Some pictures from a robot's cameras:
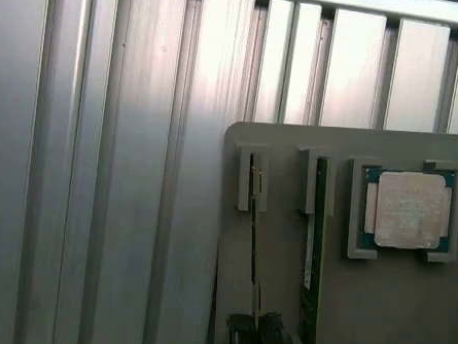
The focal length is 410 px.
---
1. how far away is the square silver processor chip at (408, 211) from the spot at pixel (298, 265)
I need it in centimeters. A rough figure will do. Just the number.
7
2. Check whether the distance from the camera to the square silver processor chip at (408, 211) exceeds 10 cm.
yep
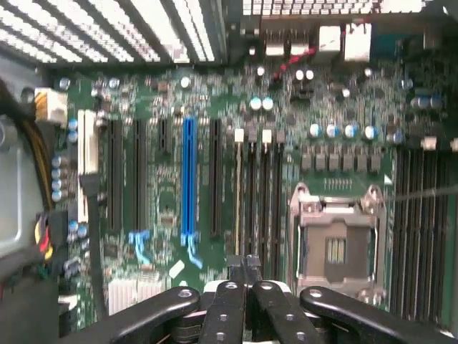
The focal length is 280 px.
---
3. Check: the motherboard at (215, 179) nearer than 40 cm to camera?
yep
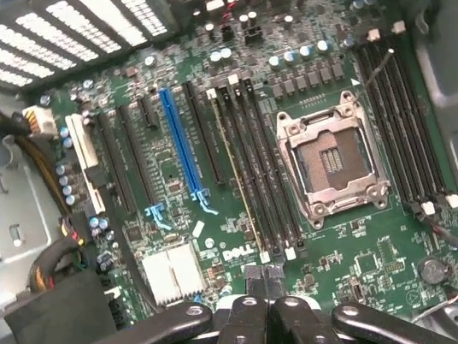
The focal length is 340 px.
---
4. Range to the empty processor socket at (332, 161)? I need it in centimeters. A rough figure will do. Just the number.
28
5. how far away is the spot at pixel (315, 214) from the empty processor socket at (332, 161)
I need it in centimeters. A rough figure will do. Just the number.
5
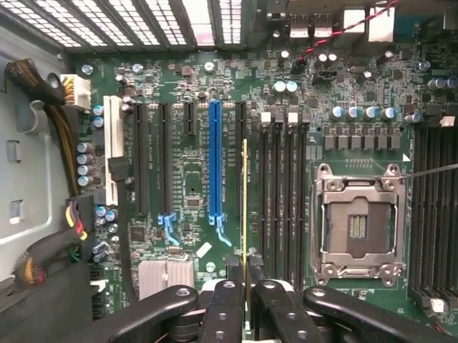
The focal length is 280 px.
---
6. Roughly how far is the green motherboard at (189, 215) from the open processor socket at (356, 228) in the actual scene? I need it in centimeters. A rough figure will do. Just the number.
14
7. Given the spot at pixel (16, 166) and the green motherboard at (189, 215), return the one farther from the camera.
green motherboard at (189, 215)
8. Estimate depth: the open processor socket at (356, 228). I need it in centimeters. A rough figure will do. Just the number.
23
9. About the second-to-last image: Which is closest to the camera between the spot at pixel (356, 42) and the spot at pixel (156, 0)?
spot at pixel (156, 0)
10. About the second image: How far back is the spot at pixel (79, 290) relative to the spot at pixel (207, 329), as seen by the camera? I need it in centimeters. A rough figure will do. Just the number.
16
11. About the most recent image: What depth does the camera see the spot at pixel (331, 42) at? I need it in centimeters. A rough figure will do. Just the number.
22
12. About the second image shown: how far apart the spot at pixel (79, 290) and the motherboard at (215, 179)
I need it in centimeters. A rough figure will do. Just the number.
15
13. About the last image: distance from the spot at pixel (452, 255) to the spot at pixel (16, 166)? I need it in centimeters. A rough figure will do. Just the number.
33
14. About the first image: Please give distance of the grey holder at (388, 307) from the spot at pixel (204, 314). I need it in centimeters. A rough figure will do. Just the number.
11
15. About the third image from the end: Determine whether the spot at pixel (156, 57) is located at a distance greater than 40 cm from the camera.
nope
